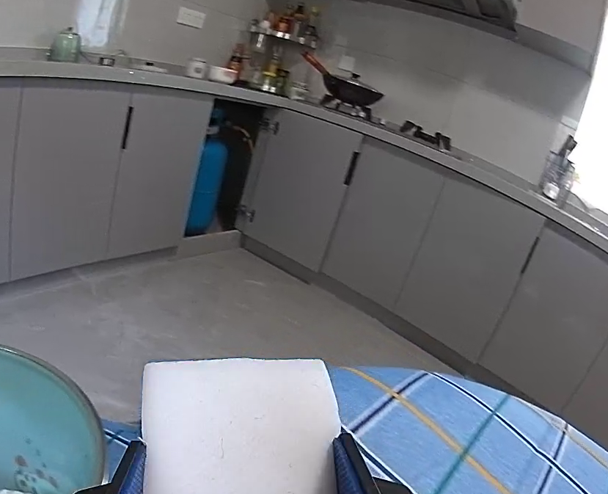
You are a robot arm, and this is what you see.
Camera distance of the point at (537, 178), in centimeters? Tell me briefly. 203 cm, roughly.
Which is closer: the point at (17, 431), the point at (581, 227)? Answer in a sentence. Pretty sure it's the point at (17, 431).
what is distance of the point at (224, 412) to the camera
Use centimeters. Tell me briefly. Depth: 12 cm.
